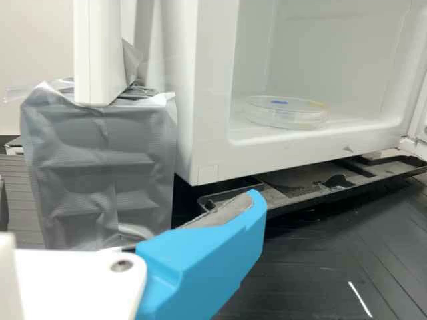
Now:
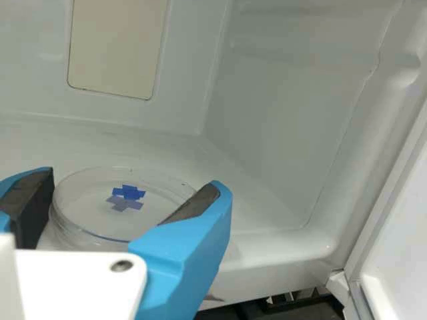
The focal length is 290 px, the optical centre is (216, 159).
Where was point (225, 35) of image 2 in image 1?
[276, 11]
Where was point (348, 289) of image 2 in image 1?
[414, 142]
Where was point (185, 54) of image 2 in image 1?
[250, 30]
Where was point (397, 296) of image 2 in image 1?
out of view
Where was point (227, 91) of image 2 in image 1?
[286, 51]
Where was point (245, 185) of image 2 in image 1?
[324, 106]
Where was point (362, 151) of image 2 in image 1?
[411, 56]
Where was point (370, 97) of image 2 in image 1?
[410, 24]
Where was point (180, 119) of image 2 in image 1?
[250, 80]
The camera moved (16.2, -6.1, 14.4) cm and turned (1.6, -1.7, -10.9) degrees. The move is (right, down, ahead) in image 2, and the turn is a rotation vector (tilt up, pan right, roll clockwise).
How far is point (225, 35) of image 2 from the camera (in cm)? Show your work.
Match in image 1: (276, 11)
Lens distortion: small
Corrected for the turn = (276, 11) rotated by (-1.6, 1.7, 10.9) degrees = (310, 35)
Disparity in x = 310 - 225 = 85 px
Pixels from centre = 310 - 216 = 94 px
Depth = (focal length * move right - pixels from centre * move ahead) / disparity = (290 * 16.2 - 94 * 14.4) / 85 = (4698 - 1353.6) / 85 = 3344.4 / 85 = 39.3 cm
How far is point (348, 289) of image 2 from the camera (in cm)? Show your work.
Match in image 1: (414, 142)
Lens distortion: small
Corrected for the turn = (414, 142) rotated by (-1.6, 1.7, 10.9) degrees = (426, 189)
Disparity in y = 189 - 289 = -100 px
Pixels from centre = 189 - 159 = 30 px
Depth = (focal length * move down - pixels from centre * move ahead) / disparity = (290 * (-6.1) - 30 * 14.4) / (-100) = (-1769 - 432) / (-100) = -2201 / (-100) = 22.0 cm
